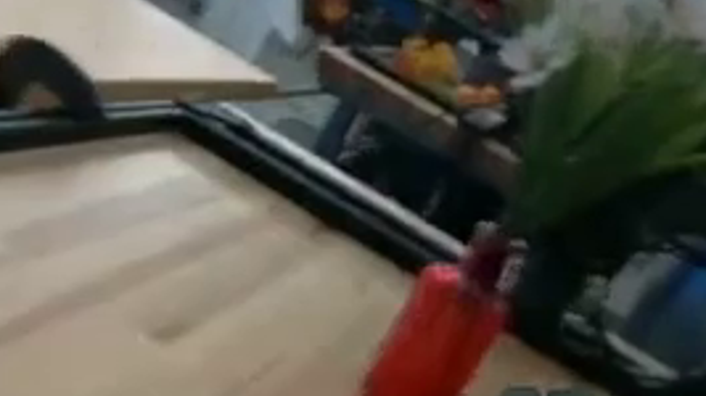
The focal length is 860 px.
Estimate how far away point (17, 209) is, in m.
0.495
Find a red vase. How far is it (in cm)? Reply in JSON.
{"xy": [448, 326], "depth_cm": 50.2}
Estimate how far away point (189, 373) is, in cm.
44.2
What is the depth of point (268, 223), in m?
0.687
